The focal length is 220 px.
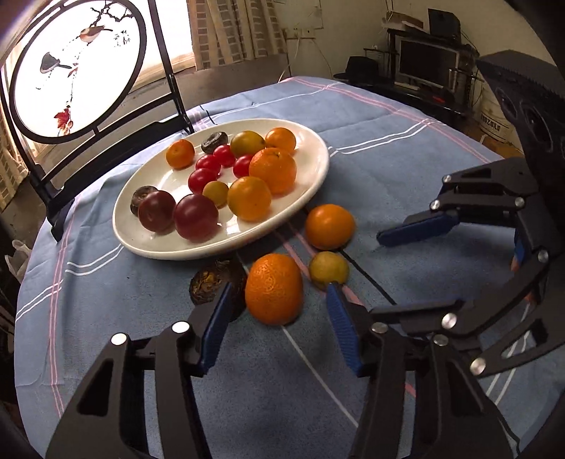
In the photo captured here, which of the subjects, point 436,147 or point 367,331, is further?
point 436,147

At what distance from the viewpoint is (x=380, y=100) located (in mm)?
383

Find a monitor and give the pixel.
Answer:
(427,63)

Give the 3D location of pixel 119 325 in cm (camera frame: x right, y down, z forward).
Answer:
(-14.2, 8.3, 14.0)

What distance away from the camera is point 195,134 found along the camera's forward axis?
303mm

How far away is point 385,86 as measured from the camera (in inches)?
32.78

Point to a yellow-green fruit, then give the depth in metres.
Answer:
(329, 269), 0.136 metres

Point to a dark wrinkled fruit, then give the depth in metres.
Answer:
[208,285], 0.137 metres

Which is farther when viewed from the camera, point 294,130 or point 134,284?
point 294,130

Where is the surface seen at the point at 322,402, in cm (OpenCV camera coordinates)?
(2.6, 10.0, 9.7)

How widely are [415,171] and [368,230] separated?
131 mm

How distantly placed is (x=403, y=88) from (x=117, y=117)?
4.668 ft

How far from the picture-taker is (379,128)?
0.309m

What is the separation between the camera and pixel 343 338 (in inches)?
3.29

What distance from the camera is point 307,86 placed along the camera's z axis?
1.727ft

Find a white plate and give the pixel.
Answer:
[141,243]

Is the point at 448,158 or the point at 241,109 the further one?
the point at 241,109

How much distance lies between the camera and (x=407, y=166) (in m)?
0.235

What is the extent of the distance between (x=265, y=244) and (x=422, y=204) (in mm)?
165

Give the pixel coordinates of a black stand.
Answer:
(71, 67)

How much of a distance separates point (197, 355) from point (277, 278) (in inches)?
2.56

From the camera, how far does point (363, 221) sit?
17.9cm
